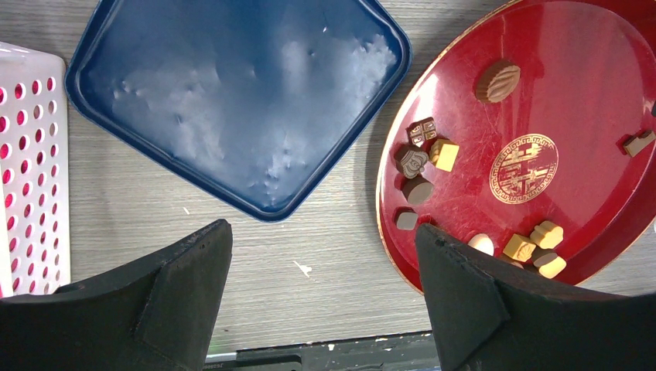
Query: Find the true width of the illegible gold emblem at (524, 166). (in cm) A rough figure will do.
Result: 7 cm.
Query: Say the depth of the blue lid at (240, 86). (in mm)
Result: 250 mm.
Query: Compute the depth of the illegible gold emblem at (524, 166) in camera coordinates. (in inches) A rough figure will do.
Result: 12 in.
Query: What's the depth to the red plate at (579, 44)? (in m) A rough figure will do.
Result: 0.27 m.
